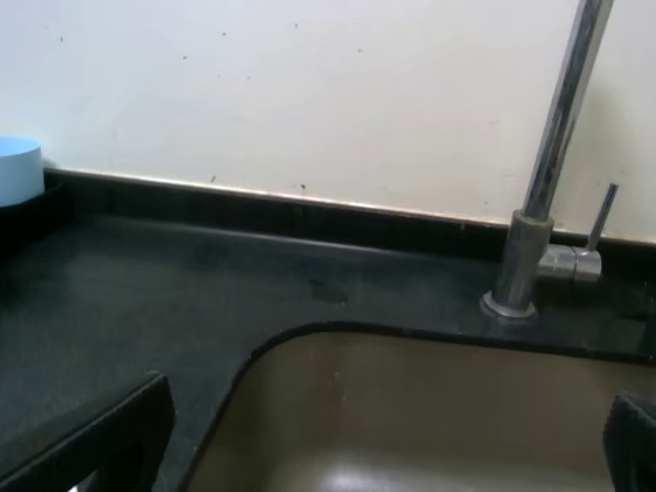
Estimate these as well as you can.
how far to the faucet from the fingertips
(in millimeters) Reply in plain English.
It's 326mm.
